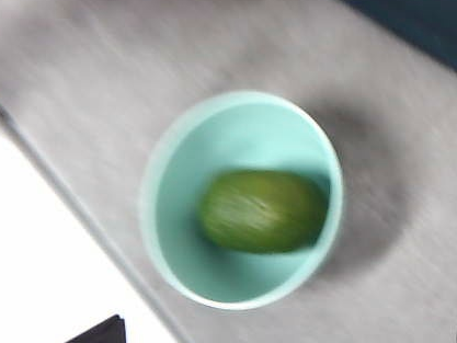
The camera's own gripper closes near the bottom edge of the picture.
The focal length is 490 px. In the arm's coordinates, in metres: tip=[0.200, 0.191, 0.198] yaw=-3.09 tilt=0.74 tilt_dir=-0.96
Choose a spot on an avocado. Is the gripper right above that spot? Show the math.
Avocado: at (254, 210)
Going straight down, the gripper lands at: (423, 331)
Offset right in the image ≈ -0.075 m
Offset up in the image ≈ 0.062 m
Image right, in the arm's axes = (cos(yaw), sin(yaw)) = (cos(-3.09), sin(-3.09)) = (-0.999, -0.052)
Image up, in the arm's axes = (-sin(yaw), cos(yaw)) = (0.052, -0.999)
Move = offset right · image right + offset up · image up = -0.075 · (-0.999, -0.052) + 0.062 · (0.052, -0.999) = (0.078, -0.058) m
Goal = tip + move = (0.200, 0.191) + (0.078, -0.058) = (0.278, 0.133) m
Length of the move = √(0.078² + (-0.058)²) = 0.097 m
Lined up (within 0.02 m)? 0.097 ≥ 0.02, so no
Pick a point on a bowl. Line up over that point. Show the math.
Bowl: at (242, 129)
Going straight down, the gripper lands at: (423, 331)
Offset right in the image ≈ -0.095 m
Offset up in the image ≈ 0.119 m
Image right, in the arm's axes = (cos(yaw), sin(yaw)) = (cos(-3.09), sin(-3.09)) = (-0.999, -0.052)
Image up, in the arm's axes = (-sin(yaw), cos(yaw)) = (0.052, -0.999)
Move = offset right · image right + offset up · image up = -0.095 · (-0.999, -0.052) + 0.119 · (0.052, -0.999) = (0.101, -0.114) m
Goal = tip + move = (0.200, 0.191) + (0.101, -0.114) = (0.301, 0.077) m
Length of the move = √(0.101² + (-0.114)²) = 0.152 m
Lined up before the move (within 0.02 m)? 0.152 ≥ 0.02, so no
